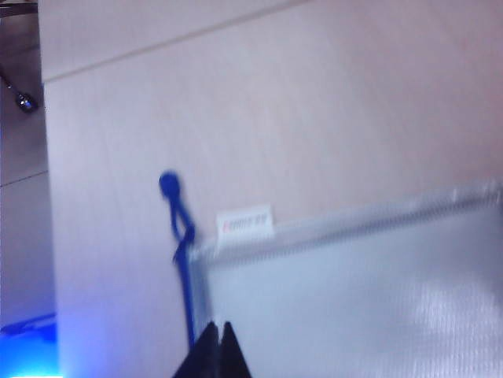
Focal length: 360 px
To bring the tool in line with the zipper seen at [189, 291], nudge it left.
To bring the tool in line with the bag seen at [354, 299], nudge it right.
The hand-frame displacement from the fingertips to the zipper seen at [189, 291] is 4.2 cm to the left, 11.8 cm down and 11.9 cm forward.
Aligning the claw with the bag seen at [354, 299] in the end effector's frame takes 7.3 cm to the right and 10.8 cm down.
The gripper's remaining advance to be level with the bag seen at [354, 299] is 10.6 cm.
